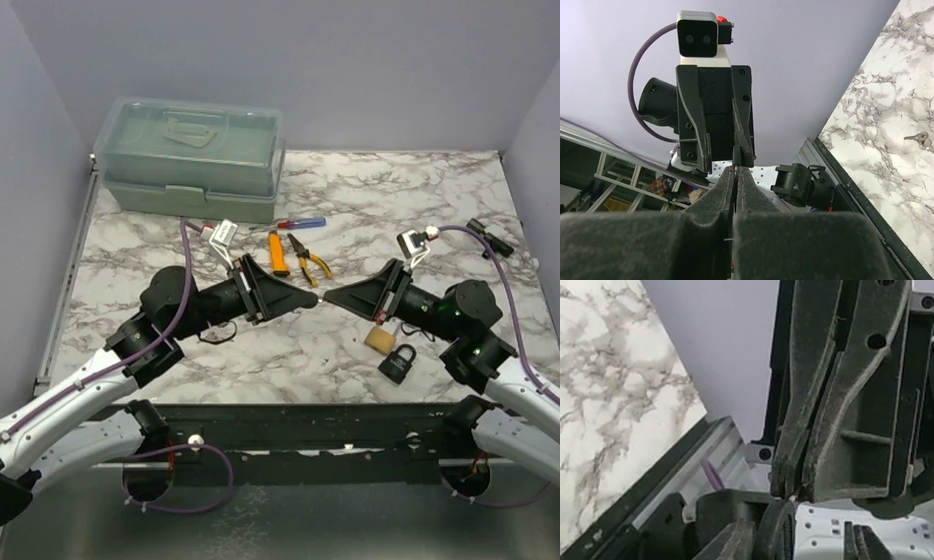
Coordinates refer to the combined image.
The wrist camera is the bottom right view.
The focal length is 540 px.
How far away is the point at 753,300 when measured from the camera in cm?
74.6

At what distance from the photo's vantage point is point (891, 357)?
23.1 centimetres

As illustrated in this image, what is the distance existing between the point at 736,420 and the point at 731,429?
0.018 meters

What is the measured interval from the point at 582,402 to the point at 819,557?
28.5 centimetres

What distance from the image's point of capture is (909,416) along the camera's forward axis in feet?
0.769

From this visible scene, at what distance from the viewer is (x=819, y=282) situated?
0.772 feet

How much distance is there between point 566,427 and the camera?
546 millimetres

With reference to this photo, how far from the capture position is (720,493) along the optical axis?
516 millimetres

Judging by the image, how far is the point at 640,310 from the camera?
726 mm

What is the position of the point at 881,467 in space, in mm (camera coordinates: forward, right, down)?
(229, 58, 20)

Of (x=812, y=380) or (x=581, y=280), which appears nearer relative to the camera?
(x=812, y=380)

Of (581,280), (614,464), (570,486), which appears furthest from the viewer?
(581,280)

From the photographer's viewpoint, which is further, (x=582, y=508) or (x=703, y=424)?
(x=703, y=424)

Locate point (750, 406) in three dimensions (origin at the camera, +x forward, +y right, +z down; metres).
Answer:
(0.817, 0.007, -0.018)

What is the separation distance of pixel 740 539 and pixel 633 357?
1.886 feet

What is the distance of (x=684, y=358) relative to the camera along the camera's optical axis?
80.7 centimetres

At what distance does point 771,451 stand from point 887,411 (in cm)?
6.1
